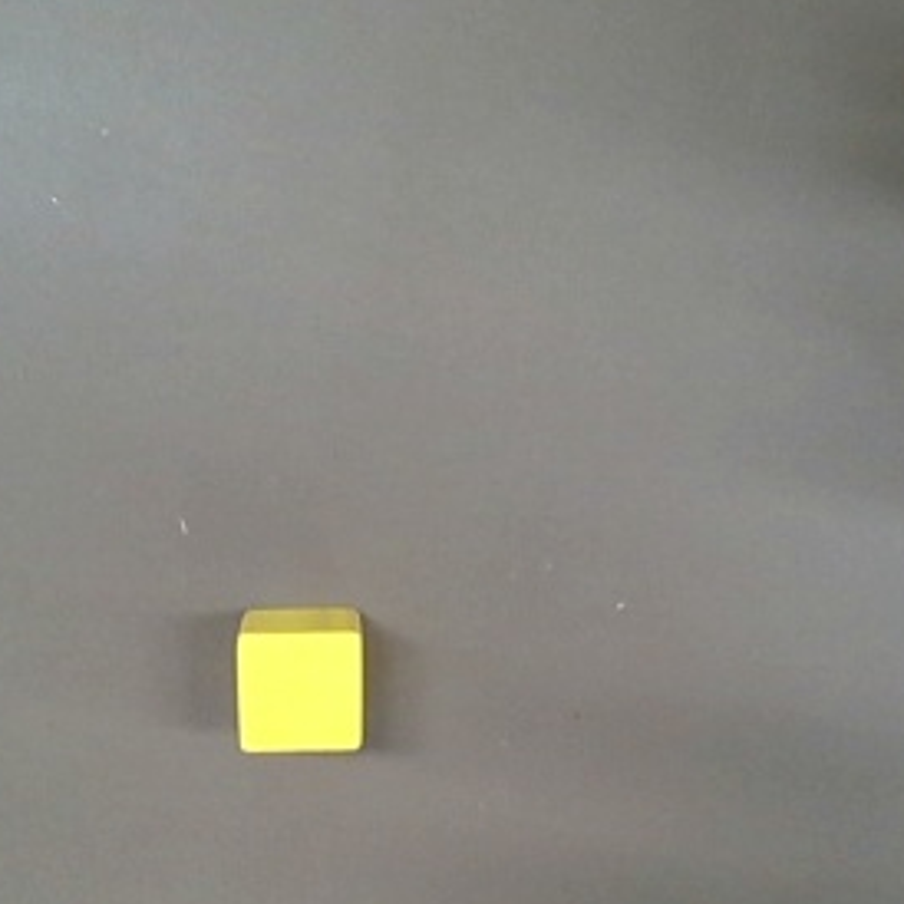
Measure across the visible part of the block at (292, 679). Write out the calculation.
Physical span: about 4.9 cm
Endpoints: (239, 679), (361, 679)
Span in pixels = 361 - 239 = 122 px
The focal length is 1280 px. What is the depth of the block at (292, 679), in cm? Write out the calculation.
Depth = focal length * physical span / span in pixels = 1280 * 4.9 / 122 = 51.4 cm
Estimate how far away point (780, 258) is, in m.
0.524
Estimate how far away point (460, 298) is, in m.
0.528
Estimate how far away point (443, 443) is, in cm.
54.0
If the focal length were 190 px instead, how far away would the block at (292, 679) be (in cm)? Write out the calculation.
Depth = focal length * physical span / span in pixels = 190 * 4.9 / 122 = 7.6 cm
